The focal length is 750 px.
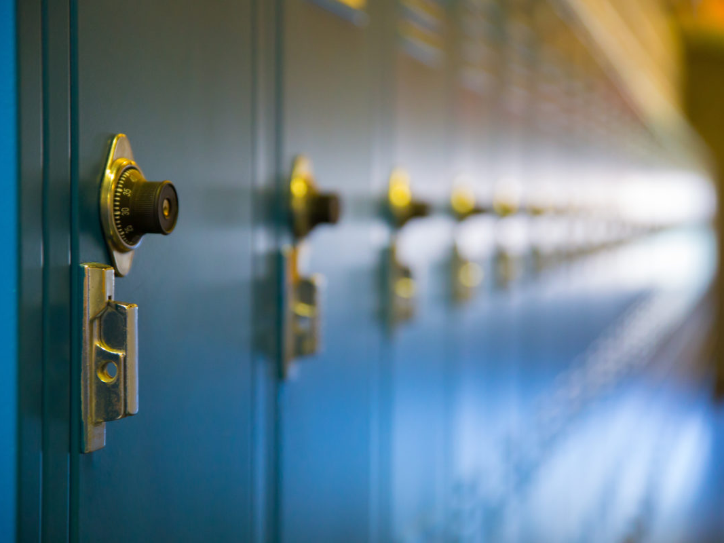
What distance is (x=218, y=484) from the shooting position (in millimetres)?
793

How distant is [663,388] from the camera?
6168mm

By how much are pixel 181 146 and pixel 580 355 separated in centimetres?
249

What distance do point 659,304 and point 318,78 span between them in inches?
230

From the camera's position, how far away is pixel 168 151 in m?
0.70

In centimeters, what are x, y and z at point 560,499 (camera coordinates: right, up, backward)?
(68, -78, -258)

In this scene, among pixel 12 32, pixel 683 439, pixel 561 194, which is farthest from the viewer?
pixel 683 439

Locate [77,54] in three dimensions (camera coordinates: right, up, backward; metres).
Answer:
(-0.21, 0.16, -0.57)

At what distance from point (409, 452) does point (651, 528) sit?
4585mm

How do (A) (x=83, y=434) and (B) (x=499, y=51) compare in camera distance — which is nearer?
(A) (x=83, y=434)

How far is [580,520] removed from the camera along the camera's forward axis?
2.96 m

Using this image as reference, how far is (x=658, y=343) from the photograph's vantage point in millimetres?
5858

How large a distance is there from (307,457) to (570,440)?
196cm

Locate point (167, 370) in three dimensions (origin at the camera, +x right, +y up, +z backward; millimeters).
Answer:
(-182, -93, -704)

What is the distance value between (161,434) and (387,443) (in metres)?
0.63

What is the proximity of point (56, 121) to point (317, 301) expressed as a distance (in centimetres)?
47

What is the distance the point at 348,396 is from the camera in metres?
1.11

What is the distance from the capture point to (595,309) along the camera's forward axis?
130 inches

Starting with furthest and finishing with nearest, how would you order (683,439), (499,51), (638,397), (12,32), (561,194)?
(683,439)
(638,397)
(561,194)
(499,51)
(12,32)

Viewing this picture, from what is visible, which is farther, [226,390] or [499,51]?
[499,51]

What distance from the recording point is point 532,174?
2.28 meters

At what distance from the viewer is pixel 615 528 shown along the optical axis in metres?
4.01

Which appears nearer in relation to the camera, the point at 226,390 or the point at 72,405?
the point at 72,405
